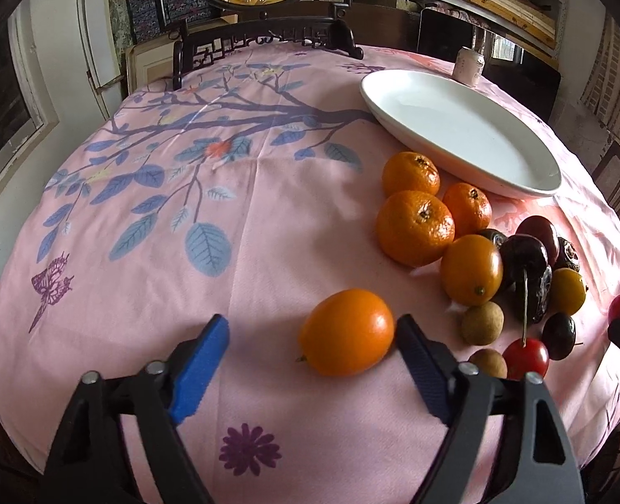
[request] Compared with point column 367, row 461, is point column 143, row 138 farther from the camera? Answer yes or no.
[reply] yes
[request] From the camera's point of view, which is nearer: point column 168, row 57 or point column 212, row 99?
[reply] Looks like point column 212, row 99.
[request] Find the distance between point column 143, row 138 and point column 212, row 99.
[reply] Approximately 0.108 m.
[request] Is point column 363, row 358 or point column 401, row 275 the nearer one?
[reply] Point column 363, row 358 is closer.
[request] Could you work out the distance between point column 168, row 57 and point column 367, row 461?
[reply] ~1.497 m
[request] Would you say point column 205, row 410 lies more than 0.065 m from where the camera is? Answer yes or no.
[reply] yes
